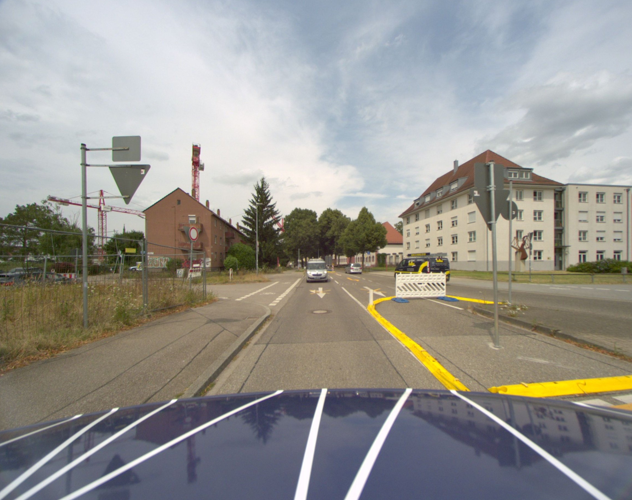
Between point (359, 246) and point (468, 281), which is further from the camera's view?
point (359, 246)

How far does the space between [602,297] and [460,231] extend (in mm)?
27849

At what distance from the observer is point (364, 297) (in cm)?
1174

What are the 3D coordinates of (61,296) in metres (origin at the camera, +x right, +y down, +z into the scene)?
(-7.77, 1.42, 7.87)

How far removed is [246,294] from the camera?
14448 millimetres

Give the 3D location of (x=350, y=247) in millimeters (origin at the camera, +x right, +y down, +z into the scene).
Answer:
(7131, -361, 51055)

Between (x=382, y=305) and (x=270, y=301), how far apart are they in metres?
4.94

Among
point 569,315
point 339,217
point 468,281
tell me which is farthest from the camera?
point 339,217

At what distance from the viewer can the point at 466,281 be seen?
20.7 meters

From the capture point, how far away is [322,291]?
14560 mm

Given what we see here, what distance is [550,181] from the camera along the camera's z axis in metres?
33.3

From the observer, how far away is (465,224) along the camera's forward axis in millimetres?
35884

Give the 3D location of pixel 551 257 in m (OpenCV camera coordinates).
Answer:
(32.15, 1.03, 32.97)

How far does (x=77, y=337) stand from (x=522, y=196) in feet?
145

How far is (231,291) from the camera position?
1607cm

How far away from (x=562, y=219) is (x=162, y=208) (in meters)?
58.1

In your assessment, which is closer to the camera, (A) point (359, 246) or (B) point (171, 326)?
(B) point (171, 326)

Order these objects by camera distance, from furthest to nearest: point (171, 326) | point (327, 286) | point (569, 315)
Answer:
point (327, 286), point (569, 315), point (171, 326)

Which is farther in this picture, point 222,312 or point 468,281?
point 468,281

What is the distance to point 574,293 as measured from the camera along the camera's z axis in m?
12.5

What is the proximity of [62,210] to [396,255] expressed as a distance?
222 feet

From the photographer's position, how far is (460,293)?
507 inches

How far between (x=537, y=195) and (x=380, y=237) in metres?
22.5
